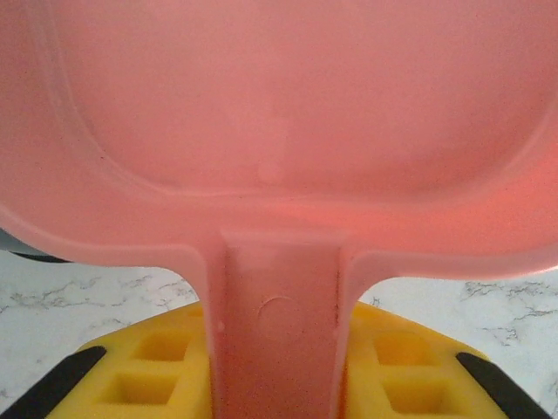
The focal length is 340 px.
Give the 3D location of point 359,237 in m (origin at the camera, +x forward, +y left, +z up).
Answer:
(0.065, -0.015, -0.006)

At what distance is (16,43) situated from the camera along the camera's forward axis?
78 mm

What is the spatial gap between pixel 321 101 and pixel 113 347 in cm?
7.0

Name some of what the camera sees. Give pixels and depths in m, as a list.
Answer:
- pink dustpan [279,131]: 0.088 m

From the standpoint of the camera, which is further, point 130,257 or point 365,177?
point 365,177

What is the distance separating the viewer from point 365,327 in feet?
0.236

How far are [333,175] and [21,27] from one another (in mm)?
82

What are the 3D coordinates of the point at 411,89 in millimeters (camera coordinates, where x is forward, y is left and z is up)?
(81, -32, 28)

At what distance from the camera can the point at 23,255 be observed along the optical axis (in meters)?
0.306

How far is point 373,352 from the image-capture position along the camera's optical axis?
2.62 inches

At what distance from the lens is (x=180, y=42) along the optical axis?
8.3cm

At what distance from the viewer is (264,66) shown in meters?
0.083

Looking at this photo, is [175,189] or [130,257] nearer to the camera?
[130,257]

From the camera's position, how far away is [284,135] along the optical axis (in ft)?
0.288

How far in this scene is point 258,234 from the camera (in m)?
0.064

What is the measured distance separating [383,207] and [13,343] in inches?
13.77

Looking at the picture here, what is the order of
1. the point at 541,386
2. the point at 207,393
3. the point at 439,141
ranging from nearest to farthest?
the point at 207,393 → the point at 439,141 → the point at 541,386

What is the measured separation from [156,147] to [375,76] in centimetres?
5.9
